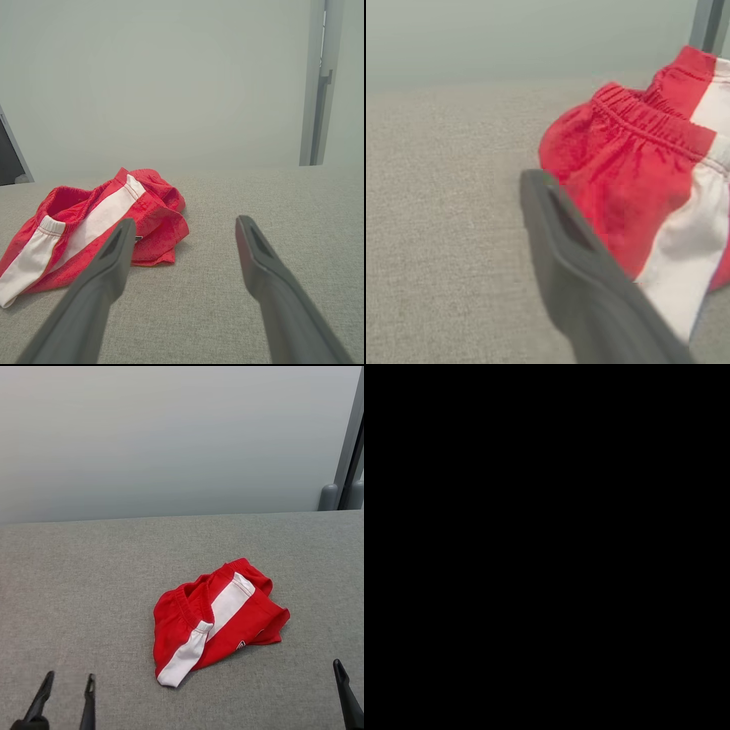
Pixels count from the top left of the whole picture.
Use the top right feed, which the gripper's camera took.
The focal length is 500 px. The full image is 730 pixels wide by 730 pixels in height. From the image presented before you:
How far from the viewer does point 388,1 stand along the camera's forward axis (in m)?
0.680

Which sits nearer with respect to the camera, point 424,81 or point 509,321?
point 509,321

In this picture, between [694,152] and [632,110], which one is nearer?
[694,152]

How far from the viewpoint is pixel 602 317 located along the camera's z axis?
0.242 ft

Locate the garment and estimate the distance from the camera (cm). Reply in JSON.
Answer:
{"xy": [695, 168], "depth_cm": 24.7}

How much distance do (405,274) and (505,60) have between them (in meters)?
0.587

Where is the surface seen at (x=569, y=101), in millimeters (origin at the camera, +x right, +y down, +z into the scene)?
(17, -71, 452)

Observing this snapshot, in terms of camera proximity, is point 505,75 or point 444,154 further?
point 505,75

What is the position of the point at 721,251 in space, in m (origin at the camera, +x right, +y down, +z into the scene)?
(0.075, 0.031, 0.251)

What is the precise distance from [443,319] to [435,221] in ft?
0.227

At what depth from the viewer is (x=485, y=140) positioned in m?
0.372

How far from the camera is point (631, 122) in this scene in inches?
10.61

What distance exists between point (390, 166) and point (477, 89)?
6.55 inches

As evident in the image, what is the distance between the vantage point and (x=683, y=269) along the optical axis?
244mm

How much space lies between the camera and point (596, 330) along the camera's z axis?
0.074 meters

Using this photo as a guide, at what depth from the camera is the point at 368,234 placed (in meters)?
0.271

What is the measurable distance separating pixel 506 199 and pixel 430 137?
0.322 feet

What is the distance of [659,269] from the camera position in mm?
240
